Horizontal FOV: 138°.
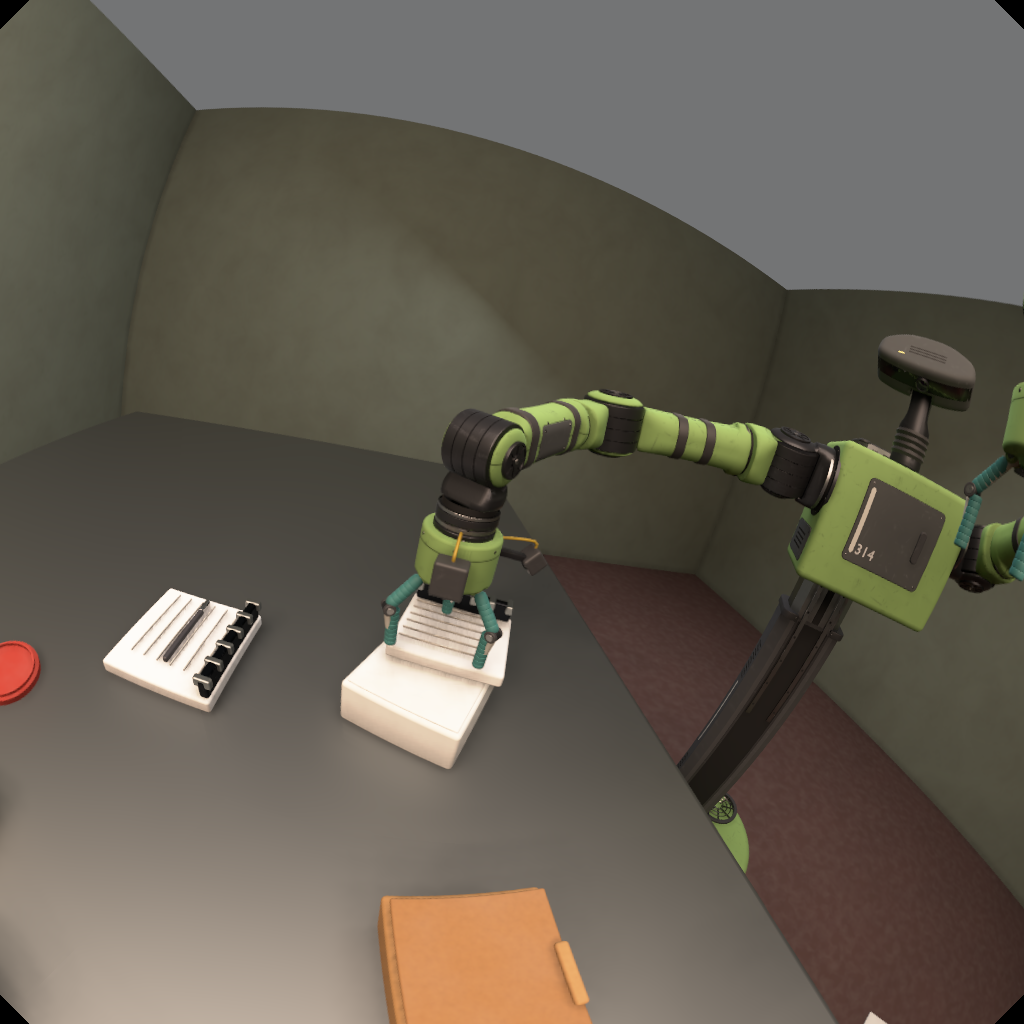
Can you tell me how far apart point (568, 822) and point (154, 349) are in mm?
3062

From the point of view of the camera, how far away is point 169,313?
181.0 centimetres

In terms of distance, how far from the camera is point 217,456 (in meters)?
1.038

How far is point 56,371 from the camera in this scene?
1.179 metres

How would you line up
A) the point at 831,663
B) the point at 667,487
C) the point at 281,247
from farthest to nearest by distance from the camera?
the point at 667,487
the point at 831,663
the point at 281,247

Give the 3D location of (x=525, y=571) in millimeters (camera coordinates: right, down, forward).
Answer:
(30, 130, 921)

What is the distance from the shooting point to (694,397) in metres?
2.825

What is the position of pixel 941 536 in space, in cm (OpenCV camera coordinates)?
(65.9, 3.8, 41.1)

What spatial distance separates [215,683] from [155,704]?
83 mm

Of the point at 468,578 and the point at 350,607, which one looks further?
the point at 350,607

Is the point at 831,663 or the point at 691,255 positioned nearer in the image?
the point at 831,663

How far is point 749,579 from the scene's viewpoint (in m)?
2.841

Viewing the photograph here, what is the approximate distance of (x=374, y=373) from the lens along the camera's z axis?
7.556 feet

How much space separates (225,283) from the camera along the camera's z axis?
1859 mm

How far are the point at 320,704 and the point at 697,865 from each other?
463 mm

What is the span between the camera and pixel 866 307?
194.2 cm

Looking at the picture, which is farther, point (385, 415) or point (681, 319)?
point (681, 319)

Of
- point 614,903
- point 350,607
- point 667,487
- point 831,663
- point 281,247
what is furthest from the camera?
point 667,487

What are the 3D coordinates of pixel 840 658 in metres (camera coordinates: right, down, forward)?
(2.016, 0.899, 1.948)

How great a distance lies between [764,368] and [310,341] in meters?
3.295

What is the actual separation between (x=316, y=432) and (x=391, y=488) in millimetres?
1475

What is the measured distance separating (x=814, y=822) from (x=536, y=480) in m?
2.479

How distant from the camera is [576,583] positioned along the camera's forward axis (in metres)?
2.689
